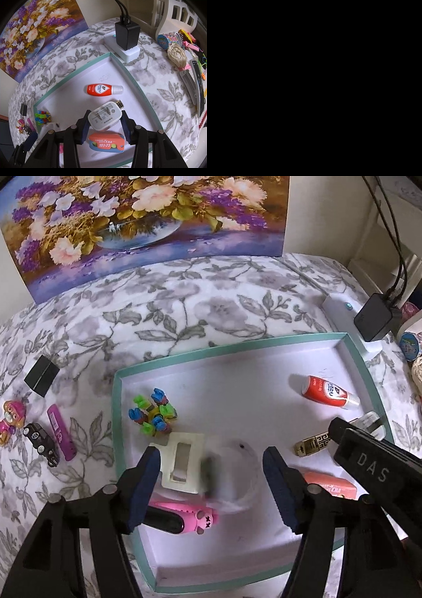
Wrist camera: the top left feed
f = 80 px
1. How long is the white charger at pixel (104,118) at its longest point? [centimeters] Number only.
4.4
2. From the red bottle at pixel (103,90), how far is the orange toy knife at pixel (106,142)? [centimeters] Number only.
10.2
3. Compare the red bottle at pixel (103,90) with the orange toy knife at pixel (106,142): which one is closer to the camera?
orange toy knife
